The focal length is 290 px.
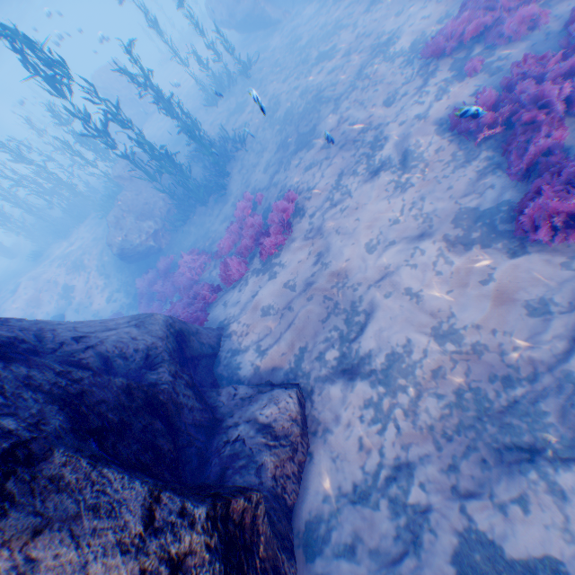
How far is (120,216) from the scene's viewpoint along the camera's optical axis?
1570cm

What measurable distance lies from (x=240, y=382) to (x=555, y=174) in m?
6.96

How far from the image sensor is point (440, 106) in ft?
24.7

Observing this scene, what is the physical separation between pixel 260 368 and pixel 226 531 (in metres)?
3.71

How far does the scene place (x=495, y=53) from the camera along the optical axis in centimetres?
737

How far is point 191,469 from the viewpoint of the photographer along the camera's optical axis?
178 inches

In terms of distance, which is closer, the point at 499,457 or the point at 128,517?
the point at 128,517

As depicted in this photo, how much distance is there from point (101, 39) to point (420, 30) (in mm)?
21089

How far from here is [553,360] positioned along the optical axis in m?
4.06

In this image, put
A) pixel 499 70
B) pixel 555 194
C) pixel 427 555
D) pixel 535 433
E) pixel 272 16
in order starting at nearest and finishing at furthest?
1. pixel 427 555
2. pixel 535 433
3. pixel 555 194
4. pixel 499 70
5. pixel 272 16

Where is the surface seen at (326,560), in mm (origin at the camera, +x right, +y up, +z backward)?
(503, -3512, -3703)

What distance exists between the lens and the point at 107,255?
57.5ft

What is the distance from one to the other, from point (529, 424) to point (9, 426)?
19.4 feet

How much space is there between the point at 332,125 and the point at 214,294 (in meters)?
7.11

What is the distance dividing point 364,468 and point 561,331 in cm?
352

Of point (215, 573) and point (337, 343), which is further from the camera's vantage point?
point (337, 343)

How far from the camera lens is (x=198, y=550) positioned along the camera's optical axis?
238 centimetres

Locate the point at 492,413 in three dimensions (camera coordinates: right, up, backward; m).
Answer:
(2.94, -1.81, -4.12)

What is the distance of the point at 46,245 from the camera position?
23.4m

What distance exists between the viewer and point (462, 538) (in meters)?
3.46

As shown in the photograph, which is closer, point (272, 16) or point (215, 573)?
point (215, 573)

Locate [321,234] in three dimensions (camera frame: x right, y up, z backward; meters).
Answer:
(0.90, 1.41, -7.71)

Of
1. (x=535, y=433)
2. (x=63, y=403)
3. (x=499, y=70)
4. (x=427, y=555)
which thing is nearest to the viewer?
(x=63, y=403)
